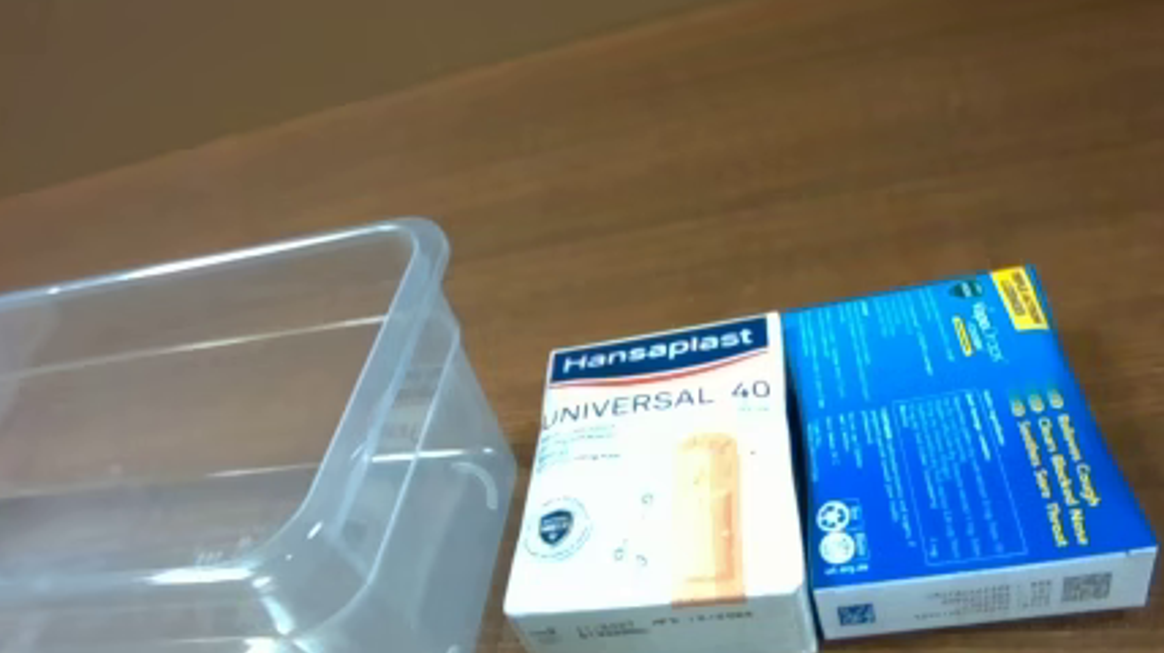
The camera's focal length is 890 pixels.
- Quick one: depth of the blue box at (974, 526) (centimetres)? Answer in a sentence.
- From where the picture was taken, the blue box at (974, 526) is about 22.1 cm away.
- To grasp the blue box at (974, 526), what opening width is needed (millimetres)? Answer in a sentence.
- Side to side, the width of the blue box at (974, 526) is about 76 mm.
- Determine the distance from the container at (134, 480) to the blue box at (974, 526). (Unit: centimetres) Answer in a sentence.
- A straight line from the container at (134, 480) to the blue box at (974, 526) would be 34.2 cm long.
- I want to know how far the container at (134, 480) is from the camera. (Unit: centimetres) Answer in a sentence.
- The distance between the lens and the container at (134, 480) is 38.3 cm.
